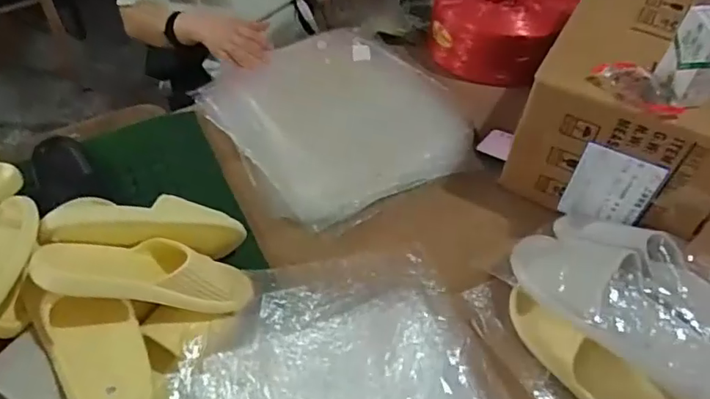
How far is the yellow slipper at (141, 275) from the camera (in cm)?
66.6
